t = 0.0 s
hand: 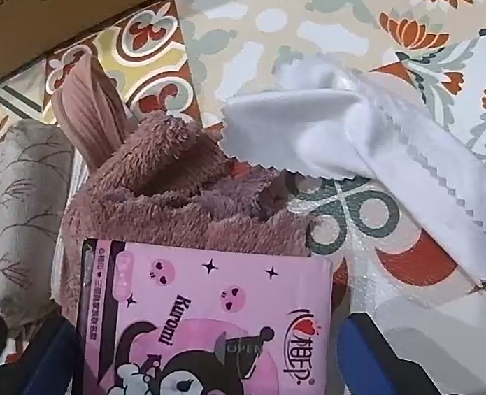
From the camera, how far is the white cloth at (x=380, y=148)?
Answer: Somewhere near 14.6 centimeters.
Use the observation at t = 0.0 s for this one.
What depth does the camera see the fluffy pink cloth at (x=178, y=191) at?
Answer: Depth: 14.6 centimeters.
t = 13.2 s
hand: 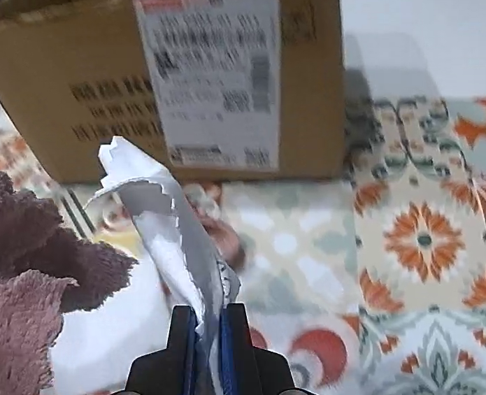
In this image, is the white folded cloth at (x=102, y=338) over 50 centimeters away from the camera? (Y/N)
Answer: N
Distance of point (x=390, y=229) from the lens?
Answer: Around 26.5 centimeters.
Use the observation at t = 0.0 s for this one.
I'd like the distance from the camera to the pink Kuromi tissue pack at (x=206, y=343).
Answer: The camera is 10.7 centimeters from the pink Kuromi tissue pack at (x=206, y=343).
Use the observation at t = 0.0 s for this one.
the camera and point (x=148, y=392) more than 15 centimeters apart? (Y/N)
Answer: N
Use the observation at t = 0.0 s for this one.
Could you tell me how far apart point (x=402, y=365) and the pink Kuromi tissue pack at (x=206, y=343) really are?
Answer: Approximately 5.0 centimeters.
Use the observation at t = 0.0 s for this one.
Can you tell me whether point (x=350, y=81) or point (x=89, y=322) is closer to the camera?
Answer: Point (x=89, y=322) is closest.
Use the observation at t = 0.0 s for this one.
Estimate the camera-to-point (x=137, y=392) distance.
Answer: It's roughly 10.1 centimeters from the lens.
